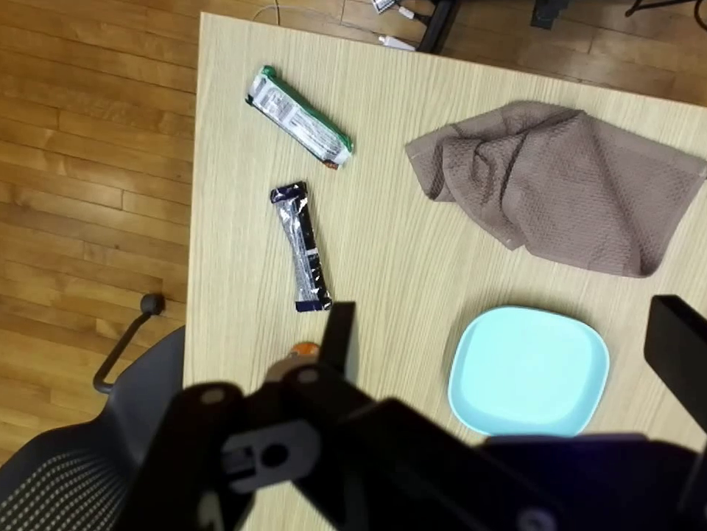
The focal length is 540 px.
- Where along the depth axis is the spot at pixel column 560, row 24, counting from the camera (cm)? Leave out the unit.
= 119.3
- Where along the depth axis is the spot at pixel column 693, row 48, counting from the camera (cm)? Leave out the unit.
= 115.3
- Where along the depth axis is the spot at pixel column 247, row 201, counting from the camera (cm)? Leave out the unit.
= 67.3
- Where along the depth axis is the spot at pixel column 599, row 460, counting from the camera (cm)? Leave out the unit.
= 8.6
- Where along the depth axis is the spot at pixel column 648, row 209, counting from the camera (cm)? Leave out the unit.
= 58.1
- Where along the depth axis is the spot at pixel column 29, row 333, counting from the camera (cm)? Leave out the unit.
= 174.1
